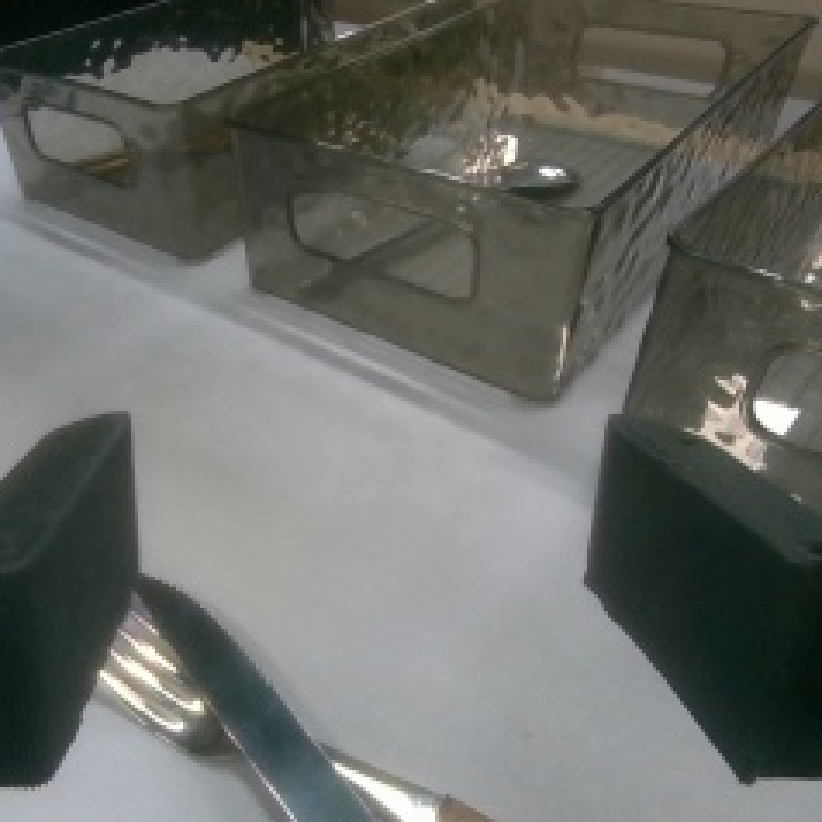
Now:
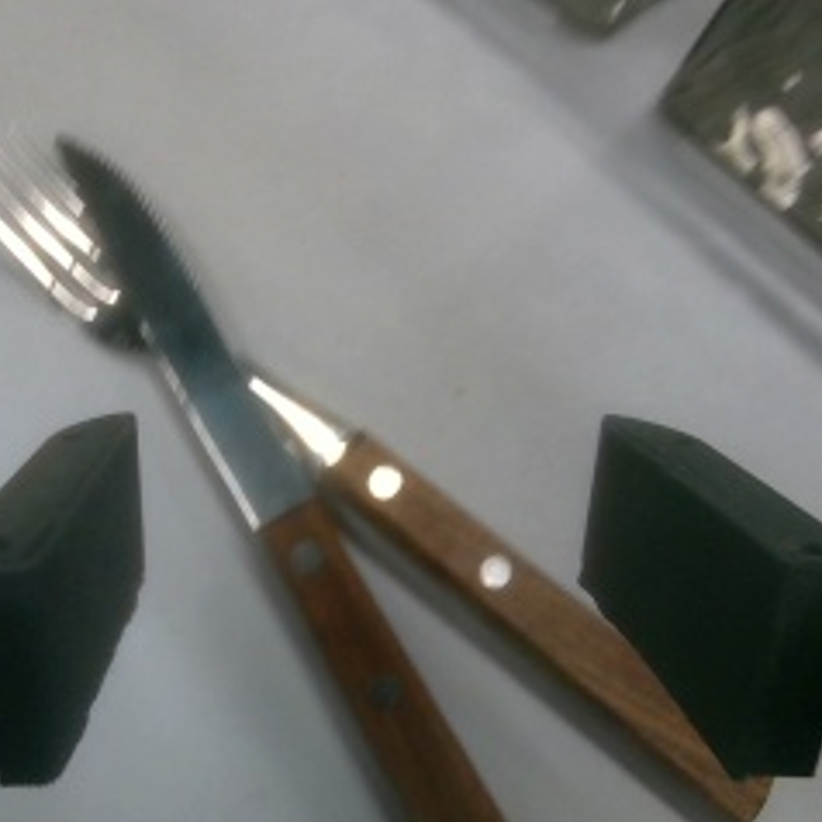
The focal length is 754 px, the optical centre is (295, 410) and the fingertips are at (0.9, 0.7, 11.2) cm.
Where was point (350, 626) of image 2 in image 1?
out of view
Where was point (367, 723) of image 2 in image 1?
out of view
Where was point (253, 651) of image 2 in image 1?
out of view
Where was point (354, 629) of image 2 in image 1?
out of view
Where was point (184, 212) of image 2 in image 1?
[244, 614]
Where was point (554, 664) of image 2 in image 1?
out of view
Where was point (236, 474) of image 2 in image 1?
out of view
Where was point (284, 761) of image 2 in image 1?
out of view
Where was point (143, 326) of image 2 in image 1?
[225, 728]
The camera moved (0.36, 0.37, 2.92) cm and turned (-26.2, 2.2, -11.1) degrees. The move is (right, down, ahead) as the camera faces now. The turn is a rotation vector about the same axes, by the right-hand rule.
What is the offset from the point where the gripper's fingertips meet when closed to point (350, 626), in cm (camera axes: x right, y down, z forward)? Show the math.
In image 1: out of view, so can't triangulate
Depth by eye: about 14.0 cm
Right of the camera = (x - centre x) * depth / focal length = (350 - 295) * 14.0 / 754 = 1.0 cm
Down from the camera = (y - centre y) * depth / focal length = (626 - 410) * 14.0 / 754 = 4.0 cm
From the fingertips = (right, down, depth) - fingertips = (1.0, 4.0, 14.0) - (0.9, 0.7, 11.2) = (0.1, 3.3, 2.8) cm
If I closed now, would that point be between the fingertips? no
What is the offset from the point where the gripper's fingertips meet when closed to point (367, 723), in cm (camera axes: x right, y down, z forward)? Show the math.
In image 1: out of view, so can't triangulate
Depth by eye: about 13.4 cm
Right of the camera = (x - centre x) * depth / focal length = (367 - 295) * 13.4 / 754 = 1.3 cm
Down from the camera = (y - centre y) * depth / focal length = (723 - 410) * 13.4 / 754 = 5.6 cm
From the fingertips = (right, down, depth) - fingertips = (1.3, 5.6, 13.4) - (0.9, 0.7, 11.2) = (0.4, 4.9, 2.2) cm
If I closed now, would that point be between the fingertips? no
